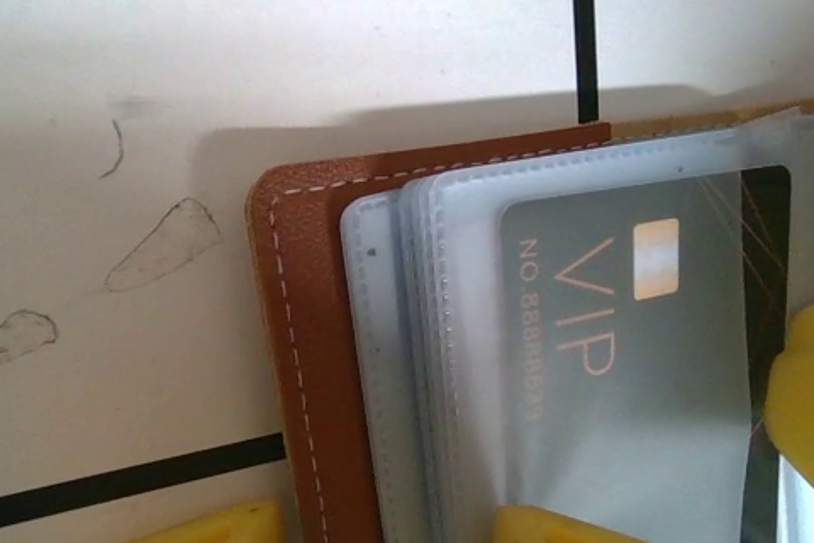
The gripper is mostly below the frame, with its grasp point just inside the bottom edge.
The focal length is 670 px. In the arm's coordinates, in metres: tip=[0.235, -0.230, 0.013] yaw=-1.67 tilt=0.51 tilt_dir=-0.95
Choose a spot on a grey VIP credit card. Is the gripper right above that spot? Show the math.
Grey VIP credit card: at (636, 372)
Spot straight below the gripper: (388, 535)
Error right in the picture ≈ 0.033 m
Error up in the picture ≈ 0.022 m
Picture right, in the arm's axes = (cos(yaw), sin(yaw)) = (cos(-1.67), sin(-1.67)) = (-0.099, -0.995)
Picture up, in the arm's axes = (-sin(yaw), cos(yaw)) = (0.995, -0.099)
Move = error right · picture right + error up · picture up = 0.033 · (-0.099, -0.995) + 0.022 · (0.995, -0.099) = (0.019, -0.035) m
Target = tip + move = (0.235, -0.230) + (0.019, -0.035) = (0.254, -0.265) m
Length of the move = √(0.019² + (-0.035)²) = 0.040 m
Lined up (within 0.02 m)? 0.040 ≥ 0.02, so no
